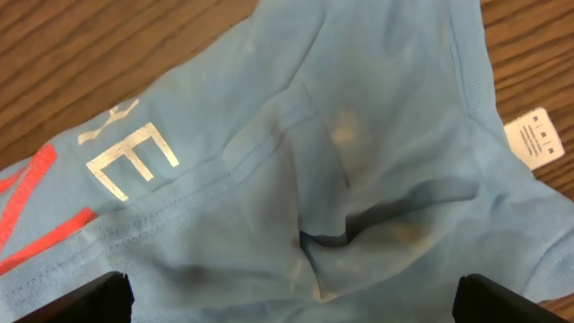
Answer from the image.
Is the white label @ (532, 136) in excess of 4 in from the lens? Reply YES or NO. YES
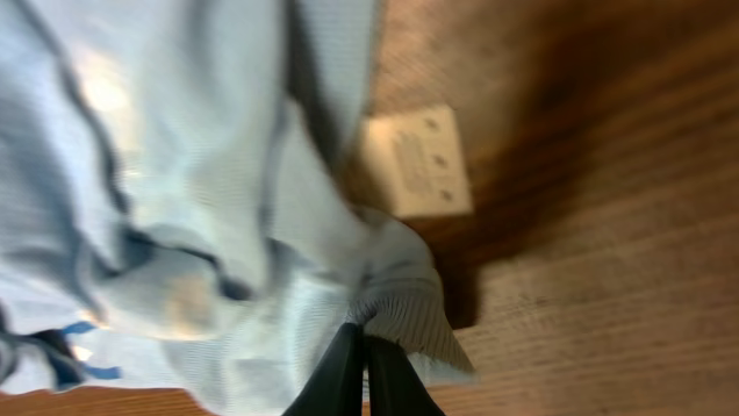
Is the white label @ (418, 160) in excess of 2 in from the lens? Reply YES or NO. YES
